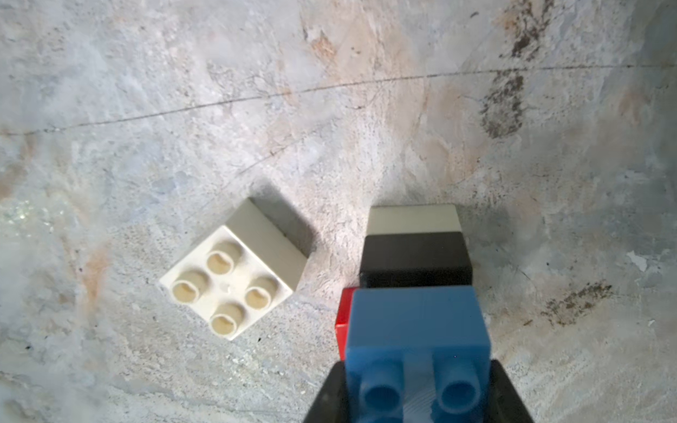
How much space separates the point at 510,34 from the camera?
104 millimetres

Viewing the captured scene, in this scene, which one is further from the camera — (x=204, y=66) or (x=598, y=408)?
(x=598, y=408)

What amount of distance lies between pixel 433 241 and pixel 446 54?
0.06 m

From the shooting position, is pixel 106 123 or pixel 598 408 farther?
pixel 598 408

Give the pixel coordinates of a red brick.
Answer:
(345,316)

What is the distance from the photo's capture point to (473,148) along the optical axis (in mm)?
122

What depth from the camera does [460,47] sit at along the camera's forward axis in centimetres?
10.8

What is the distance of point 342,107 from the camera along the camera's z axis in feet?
0.40

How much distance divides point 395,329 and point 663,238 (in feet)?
0.40

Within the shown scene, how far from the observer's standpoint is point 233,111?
0.422ft

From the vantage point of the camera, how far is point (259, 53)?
0.390 feet

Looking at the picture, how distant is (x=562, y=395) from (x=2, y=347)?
0.793 feet

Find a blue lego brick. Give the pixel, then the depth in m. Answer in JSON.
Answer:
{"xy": [418, 358], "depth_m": 0.082}

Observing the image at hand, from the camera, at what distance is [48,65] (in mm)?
131

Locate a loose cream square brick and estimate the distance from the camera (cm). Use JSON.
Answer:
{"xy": [232, 279], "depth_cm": 13.3}

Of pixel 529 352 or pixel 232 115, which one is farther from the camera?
pixel 529 352

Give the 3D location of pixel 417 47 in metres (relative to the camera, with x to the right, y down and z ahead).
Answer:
(0.026, -0.049, 0.111)

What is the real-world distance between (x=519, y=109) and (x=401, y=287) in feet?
0.23

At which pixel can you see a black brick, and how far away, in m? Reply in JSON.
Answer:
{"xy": [416, 259], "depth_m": 0.108}

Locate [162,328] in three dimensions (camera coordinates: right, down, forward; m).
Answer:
(-0.069, 0.043, 0.173)

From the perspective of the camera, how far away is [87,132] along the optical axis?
13.9 centimetres
